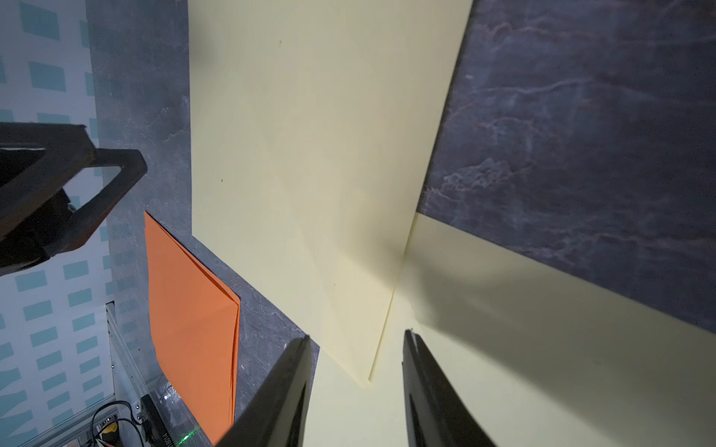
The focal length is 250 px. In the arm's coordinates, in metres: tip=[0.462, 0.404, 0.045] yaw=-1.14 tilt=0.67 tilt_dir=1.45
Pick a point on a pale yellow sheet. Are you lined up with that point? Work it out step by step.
Pale yellow sheet: at (322, 79)
Where the gripper would land if it went straight down: (387, 324)
Offset right in the picture ≈ -0.034 m
Offset up in the picture ≈ 0.106 m
Picture right, in the arm's axes = (cos(yaw), sin(yaw)) = (cos(-1.14), sin(-1.14)) = (0.418, -0.909)
Picture up, in the arm's axes = (-sin(yaw), cos(yaw)) = (0.909, 0.418)
Move = offset right * picture right + offset up * picture up = -0.034 * (0.418, -0.909) + 0.106 * (0.909, 0.418) = (0.082, 0.075) m
New position = tip + move = (0.462, 0.404) + (0.082, 0.075) = (0.544, 0.479) m
Distance to move = sqrt(0.082^2 + 0.075^2) = 0.111 m
Lined up (within 0.02 m)? 0.111 >= 0.02, so no
